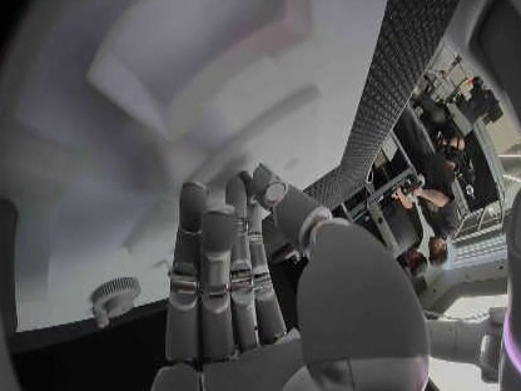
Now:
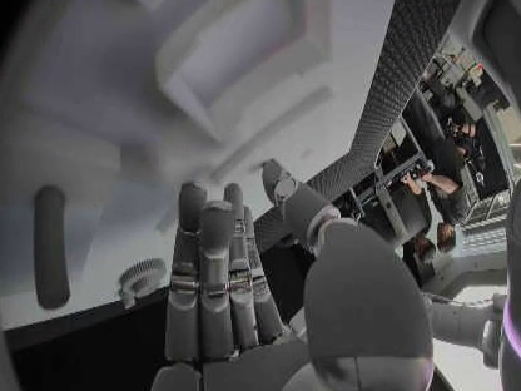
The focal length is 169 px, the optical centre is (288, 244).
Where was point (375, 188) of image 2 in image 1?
[366, 203]
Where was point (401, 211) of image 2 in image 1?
[392, 225]
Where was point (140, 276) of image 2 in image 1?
[112, 295]
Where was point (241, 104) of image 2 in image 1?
[208, 100]
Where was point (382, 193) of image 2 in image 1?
[374, 208]
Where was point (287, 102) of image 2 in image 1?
[266, 100]
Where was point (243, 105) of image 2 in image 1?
[211, 102]
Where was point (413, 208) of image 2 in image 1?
[405, 223]
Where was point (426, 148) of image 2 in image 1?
[417, 163]
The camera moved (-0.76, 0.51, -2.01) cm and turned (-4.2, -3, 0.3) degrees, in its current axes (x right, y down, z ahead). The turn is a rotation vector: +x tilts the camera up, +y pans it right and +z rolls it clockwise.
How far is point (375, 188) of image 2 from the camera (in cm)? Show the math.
Same point in image 1: (366, 203)
Lens distortion: too large to triangulate
Depth ~ 111.7 cm
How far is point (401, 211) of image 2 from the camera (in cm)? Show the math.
Same point in image 1: (392, 225)
Lens distortion: too large to triangulate
Depth ~ 113.9 cm
